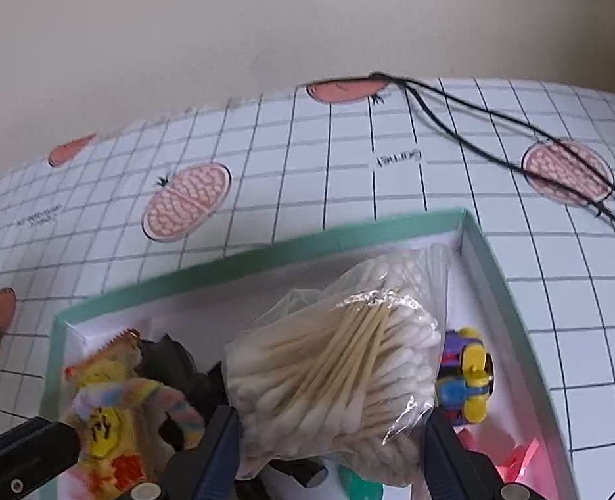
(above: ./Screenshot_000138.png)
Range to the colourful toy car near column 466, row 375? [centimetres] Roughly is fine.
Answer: 13 centimeters.
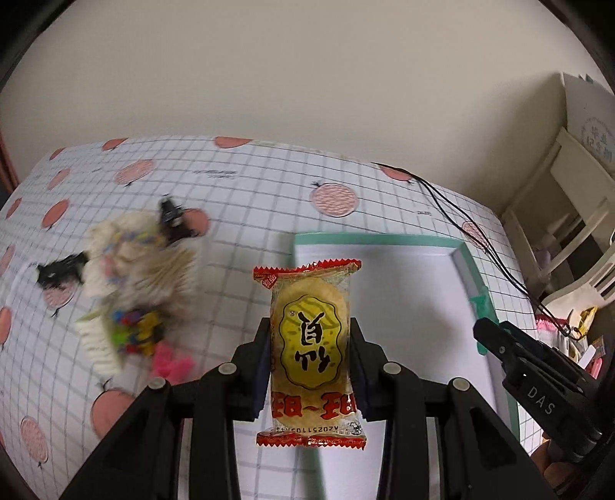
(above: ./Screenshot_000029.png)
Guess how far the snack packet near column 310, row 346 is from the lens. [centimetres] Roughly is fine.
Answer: 10 centimeters.
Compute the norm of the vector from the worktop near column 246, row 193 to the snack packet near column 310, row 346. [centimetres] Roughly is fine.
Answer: 24 centimeters.
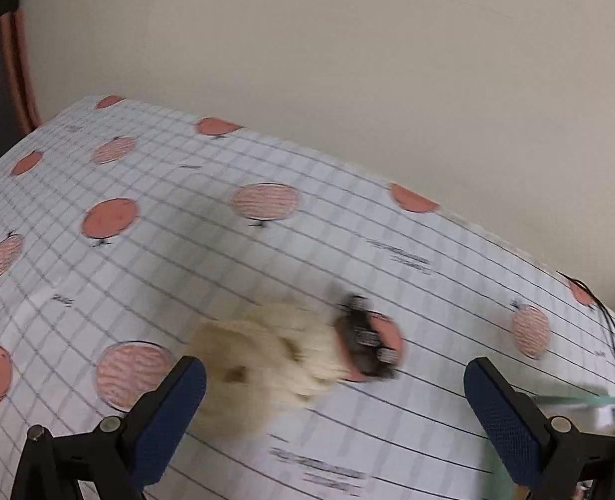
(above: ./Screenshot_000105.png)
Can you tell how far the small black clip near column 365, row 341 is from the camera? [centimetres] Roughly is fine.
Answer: 20 centimeters.
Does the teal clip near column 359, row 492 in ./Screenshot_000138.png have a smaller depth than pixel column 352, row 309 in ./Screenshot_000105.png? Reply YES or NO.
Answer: YES.
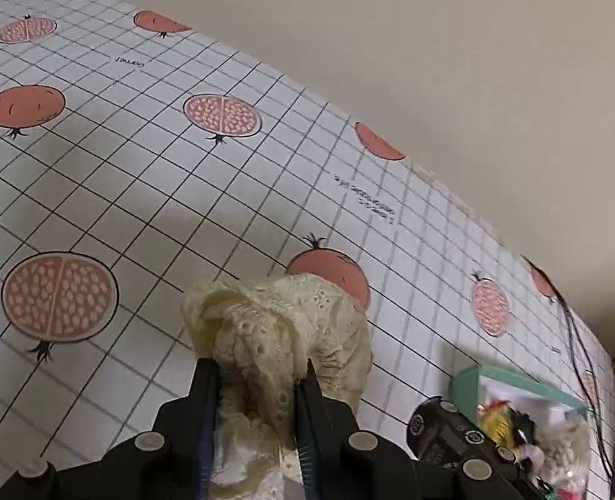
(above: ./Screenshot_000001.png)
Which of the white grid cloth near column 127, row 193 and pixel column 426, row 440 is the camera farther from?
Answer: The white grid cloth near column 127, row 193.
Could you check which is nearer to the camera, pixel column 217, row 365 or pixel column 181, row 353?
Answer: Pixel column 217, row 365.
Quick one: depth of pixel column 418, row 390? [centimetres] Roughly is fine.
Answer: 27 centimeters.
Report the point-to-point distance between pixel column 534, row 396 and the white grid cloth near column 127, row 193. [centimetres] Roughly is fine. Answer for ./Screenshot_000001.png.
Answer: 40 centimeters.
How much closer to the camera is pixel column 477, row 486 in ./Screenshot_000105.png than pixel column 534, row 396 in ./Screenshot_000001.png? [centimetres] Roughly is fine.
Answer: 15 centimeters.
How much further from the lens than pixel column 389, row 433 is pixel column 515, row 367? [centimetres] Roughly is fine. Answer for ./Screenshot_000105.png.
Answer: 4 centimeters.
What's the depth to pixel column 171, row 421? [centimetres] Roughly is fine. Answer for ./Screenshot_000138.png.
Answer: 15 centimeters.
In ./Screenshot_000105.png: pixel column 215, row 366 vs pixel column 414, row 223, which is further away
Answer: Pixel column 414, row 223.
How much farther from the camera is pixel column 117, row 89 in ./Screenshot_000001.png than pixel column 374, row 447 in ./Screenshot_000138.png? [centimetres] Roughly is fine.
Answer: 18 centimeters.
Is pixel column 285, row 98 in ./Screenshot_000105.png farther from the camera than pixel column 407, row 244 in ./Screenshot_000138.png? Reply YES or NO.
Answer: YES.
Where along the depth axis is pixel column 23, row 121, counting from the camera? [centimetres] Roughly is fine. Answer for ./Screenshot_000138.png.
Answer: 39 centimeters.
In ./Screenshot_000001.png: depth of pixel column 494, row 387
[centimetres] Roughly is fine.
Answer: 29 centimeters.
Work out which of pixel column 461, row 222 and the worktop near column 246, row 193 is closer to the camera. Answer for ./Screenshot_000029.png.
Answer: The worktop near column 246, row 193.
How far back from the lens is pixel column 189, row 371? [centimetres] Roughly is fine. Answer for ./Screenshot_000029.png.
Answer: 16 centimeters.
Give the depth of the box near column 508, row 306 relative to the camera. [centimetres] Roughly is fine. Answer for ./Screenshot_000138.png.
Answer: 15 centimeters.
